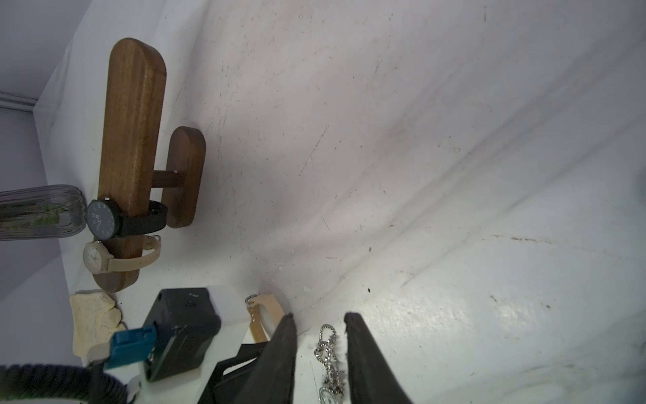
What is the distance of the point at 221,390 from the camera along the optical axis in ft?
0.528

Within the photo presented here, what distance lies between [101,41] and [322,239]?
522 millimetres

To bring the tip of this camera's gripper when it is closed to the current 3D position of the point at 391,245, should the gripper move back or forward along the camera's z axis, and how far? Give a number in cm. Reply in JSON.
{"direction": "forward", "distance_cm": 9.8}

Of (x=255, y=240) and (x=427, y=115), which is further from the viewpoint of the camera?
(x=255, y=240)

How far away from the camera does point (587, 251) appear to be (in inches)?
5.46

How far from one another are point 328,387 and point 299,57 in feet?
1.004

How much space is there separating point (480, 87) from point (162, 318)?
23.5cm

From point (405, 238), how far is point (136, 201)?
0.886ft

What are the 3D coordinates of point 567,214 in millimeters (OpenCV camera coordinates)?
(156, 10, 142)

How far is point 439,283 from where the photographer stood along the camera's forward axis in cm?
17.8

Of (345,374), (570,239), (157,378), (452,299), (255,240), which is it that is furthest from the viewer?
(255,240)

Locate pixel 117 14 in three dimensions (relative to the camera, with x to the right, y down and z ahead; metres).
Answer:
(-0.331, -0.279, 0.371)

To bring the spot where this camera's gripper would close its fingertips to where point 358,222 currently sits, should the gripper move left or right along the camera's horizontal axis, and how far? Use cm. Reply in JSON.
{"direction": "right", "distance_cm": 3.5}

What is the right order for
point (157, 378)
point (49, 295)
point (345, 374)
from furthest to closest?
point (49, 295) > point (345, 374) > point (157, 378)

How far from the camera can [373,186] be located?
0.196m

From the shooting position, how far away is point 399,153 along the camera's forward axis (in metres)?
0.185

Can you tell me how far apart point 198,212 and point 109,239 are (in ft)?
0.301

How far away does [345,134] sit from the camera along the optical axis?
205mm

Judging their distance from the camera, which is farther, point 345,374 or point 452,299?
point 345,374

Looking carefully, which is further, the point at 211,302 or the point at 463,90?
the point at 463,90

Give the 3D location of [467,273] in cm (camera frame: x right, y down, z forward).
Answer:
(11.1, 5.3, 16.9)

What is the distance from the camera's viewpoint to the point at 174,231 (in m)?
0.335

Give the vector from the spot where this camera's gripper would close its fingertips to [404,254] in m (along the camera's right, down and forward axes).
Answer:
(0.070, -0.006, 0.093)

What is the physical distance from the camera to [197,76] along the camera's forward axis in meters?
0.290

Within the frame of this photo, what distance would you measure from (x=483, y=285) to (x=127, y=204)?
1.087 ft

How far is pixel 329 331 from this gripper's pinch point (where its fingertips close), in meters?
0.150

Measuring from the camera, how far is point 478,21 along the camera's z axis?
0.156 metres
